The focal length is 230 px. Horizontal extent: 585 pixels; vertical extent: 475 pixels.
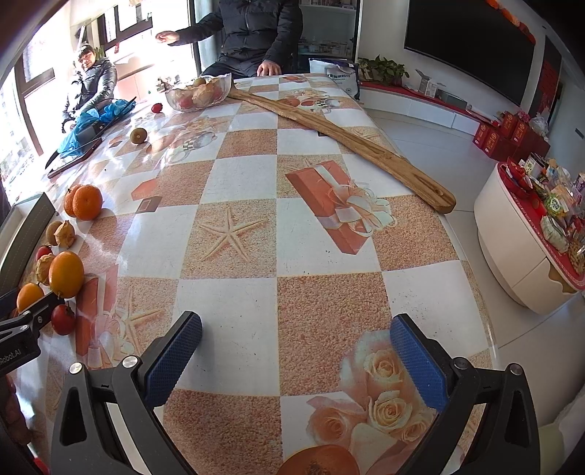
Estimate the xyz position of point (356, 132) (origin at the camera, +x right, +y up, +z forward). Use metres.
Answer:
(0.071, 0.137, 0.232)

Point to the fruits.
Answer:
(66, 274)

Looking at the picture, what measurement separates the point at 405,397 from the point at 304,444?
0.06 meters

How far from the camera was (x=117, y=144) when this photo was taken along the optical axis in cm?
26.0

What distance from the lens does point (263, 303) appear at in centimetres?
12.0

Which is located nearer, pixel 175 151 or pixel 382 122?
pixel 175 151

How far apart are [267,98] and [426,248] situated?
35.3 centimetres

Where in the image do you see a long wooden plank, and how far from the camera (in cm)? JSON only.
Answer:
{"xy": [344, 139], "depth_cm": 20.7}

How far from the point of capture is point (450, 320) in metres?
0.11

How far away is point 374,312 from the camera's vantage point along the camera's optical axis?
0.12 m

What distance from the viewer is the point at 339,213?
0.16 metres

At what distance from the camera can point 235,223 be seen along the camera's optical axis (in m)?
0.15

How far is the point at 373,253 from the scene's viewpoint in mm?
138

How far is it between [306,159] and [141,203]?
160mm

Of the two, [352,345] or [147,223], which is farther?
[147,223]

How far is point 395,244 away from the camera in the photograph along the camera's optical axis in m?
0.14

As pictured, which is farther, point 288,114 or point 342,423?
point 288,114

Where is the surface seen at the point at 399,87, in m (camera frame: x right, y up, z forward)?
(0.928, 1.447, 1.465)

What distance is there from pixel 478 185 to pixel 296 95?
1470mm
